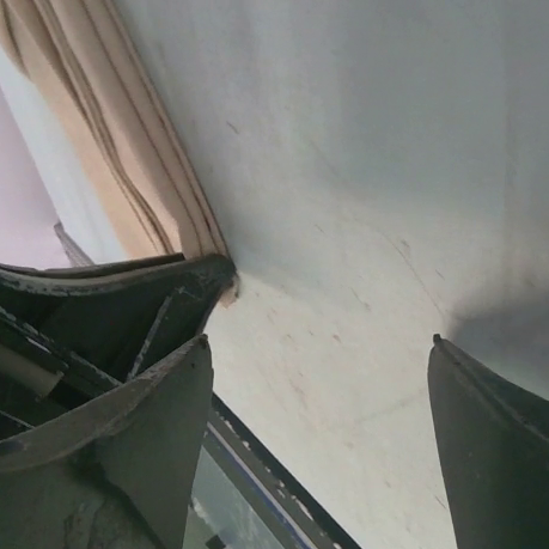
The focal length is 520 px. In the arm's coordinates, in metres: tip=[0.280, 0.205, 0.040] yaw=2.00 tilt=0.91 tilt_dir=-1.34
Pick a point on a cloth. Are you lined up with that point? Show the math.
Cloth: at (90, 56)
Spot straight below the gripper: (390, 303)
Gap right in the picture: about -0.191 m
Gap up in the picture: about 0.030 m
Picture right, in the arm's axes = (cos(yaw), sin(yaw)) = (cos(2.00), sin(2.00)) = (-0.416, 0.909)
Picture up, in the arm's axes = (-sin(yaw), cos(yaw)) = (-0.909, -0.416)
Move = gap right * picture right + gap up * picture up = -0.191 * (-0.416, 0.909) + 0.030 * (-0.909, -0.416) = (0.052, -0.186) m
Target = tip + move = (0.280, 0.205) + (0.052, -0.186) = (0.332, 0.019) m
Length of the move = sqrt(0.052^2 + (-0.186)^2) = 0.193 m
Lined up (within 0.02 m)? 0.193 >= 0.02, so no
